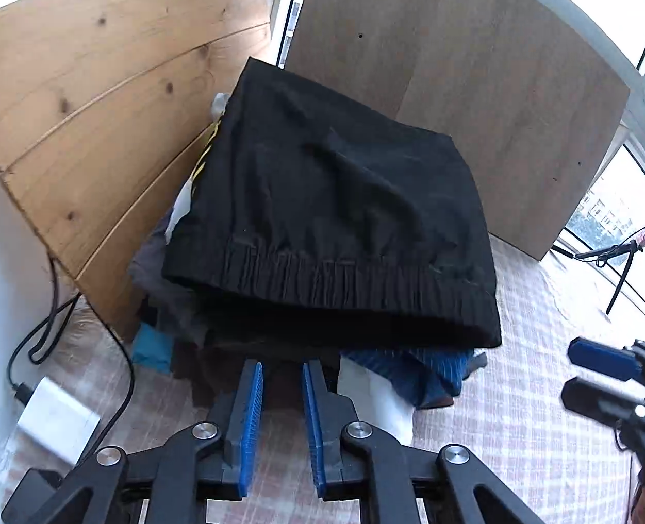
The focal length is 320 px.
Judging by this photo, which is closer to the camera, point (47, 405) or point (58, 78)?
point (58, 78)

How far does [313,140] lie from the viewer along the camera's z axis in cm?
20.3

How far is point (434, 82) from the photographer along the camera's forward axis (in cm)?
35.7

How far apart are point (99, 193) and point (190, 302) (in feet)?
0.328

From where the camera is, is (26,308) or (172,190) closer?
(26,308)

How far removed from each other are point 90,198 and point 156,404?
159 mm

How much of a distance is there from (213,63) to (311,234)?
24.4cm

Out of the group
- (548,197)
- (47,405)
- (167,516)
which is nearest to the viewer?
(167,516)

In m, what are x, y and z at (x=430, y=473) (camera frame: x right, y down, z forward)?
(0.028, 0.049, 0.061)

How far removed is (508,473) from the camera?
23.5cm

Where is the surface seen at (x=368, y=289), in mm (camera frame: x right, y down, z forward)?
(22, 13, 151)

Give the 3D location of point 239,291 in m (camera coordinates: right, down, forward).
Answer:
(-0.037, 0.013, 0.138)

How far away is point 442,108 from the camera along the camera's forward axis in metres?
0.377

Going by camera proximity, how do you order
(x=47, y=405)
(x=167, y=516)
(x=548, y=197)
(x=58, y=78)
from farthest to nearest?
1. (x=548, y=197)
2. (x=47, y=405)
3. (x=58, y=78)
4. (x=167, y=516)

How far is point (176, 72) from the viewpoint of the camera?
21.4 centimetres

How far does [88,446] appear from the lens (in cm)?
15.8

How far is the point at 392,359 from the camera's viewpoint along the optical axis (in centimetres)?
16.7

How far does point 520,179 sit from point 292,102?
38.8 centimetres

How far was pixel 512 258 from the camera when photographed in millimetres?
461

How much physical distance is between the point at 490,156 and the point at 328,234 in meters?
0.373

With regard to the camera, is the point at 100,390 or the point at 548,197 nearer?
the point at 100,390

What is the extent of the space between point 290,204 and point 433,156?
15.7 cm

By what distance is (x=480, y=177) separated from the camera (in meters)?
0.426
